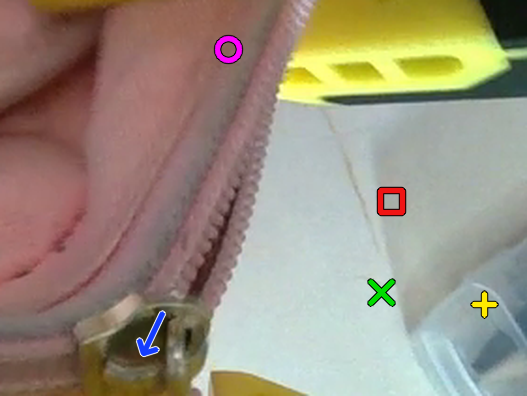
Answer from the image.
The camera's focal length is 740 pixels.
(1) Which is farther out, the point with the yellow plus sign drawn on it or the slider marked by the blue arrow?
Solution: The point with the yellow plus sign drawn on it, I'd say.
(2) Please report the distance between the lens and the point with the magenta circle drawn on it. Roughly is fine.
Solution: Around 8 centimeters.
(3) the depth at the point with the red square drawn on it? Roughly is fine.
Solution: I'd say 23 centimeters.
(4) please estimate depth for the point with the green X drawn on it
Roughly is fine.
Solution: Approximately 22 centimeters.
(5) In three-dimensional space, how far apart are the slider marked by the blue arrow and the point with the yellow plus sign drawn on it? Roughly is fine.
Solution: Approximately 17 centimeters.
